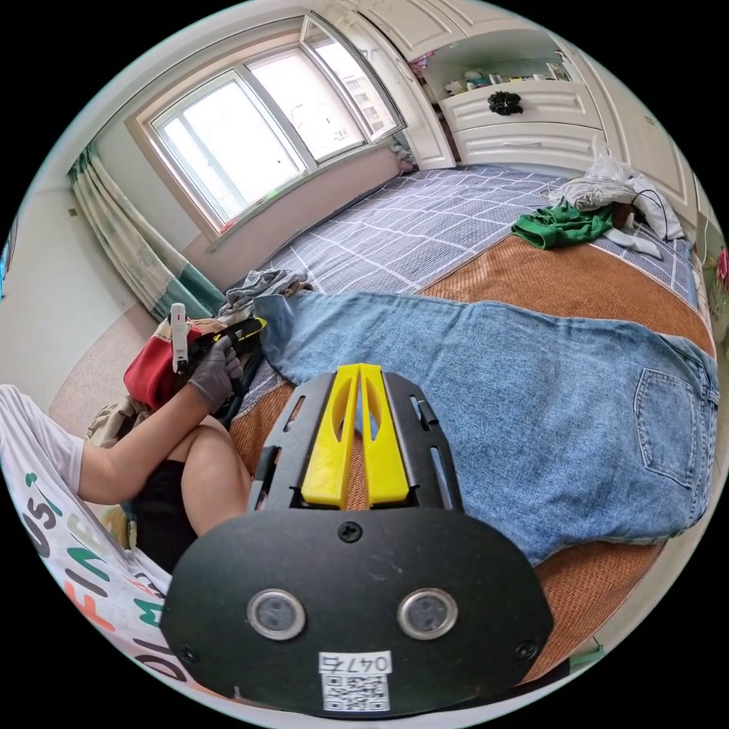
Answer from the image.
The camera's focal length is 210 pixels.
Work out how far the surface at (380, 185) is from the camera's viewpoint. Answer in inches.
59.0
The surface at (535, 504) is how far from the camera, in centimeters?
16.2
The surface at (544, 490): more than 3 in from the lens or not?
yes
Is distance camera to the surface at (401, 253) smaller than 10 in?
no
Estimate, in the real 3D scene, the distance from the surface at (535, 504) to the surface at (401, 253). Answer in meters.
0.719
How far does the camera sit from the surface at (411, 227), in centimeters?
74.0
